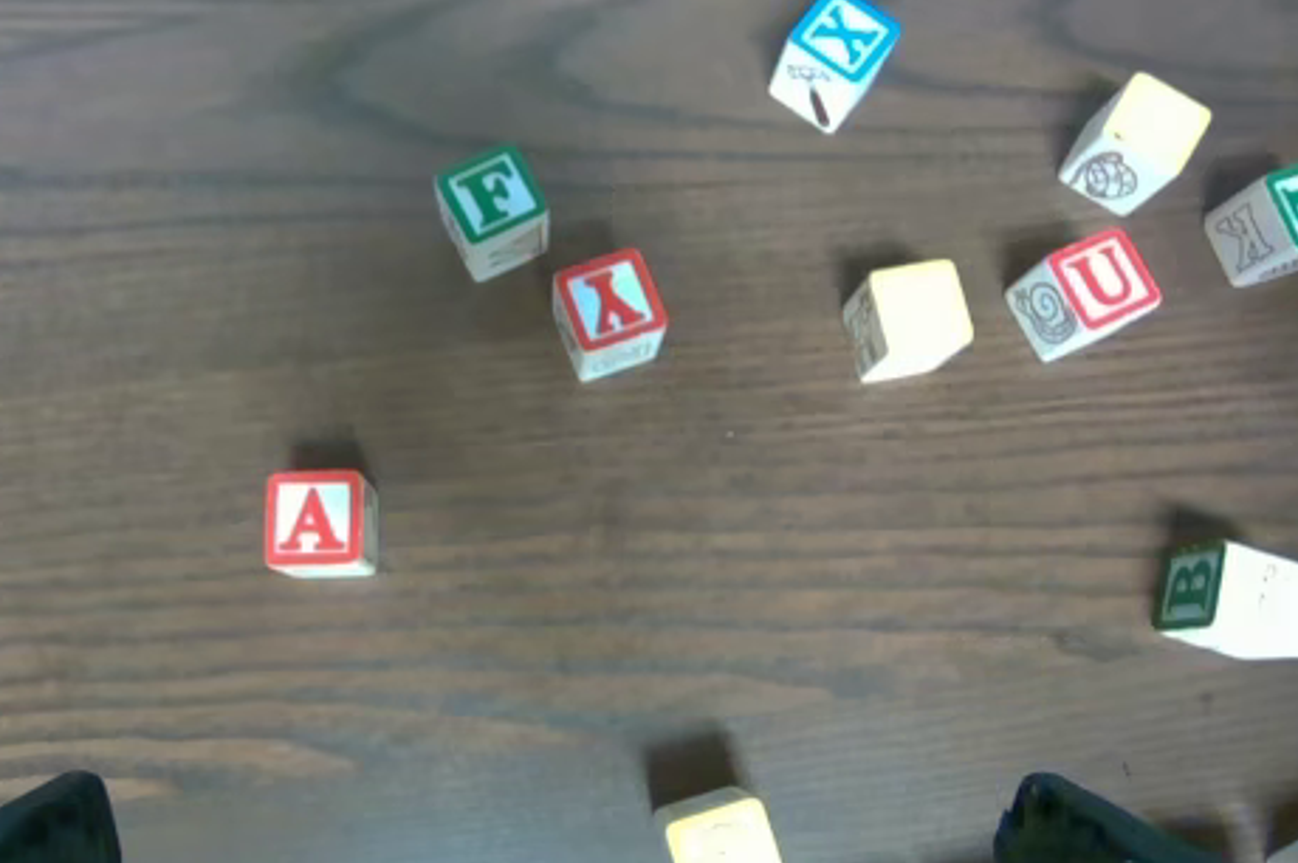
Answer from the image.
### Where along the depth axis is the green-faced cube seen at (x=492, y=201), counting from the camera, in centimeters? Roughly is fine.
approx. 31 centimeters

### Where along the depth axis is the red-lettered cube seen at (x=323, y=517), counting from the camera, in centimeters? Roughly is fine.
approx. 29 centimeters

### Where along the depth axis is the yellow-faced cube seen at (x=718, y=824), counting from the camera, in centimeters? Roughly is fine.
approx. 27 centimeters

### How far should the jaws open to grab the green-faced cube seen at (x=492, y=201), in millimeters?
approx. 34 millimeters

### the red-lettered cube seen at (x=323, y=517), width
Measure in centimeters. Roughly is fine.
approx. 3 centimeters

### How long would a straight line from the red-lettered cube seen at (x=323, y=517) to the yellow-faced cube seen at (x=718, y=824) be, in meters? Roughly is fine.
approx. 0.15 meters

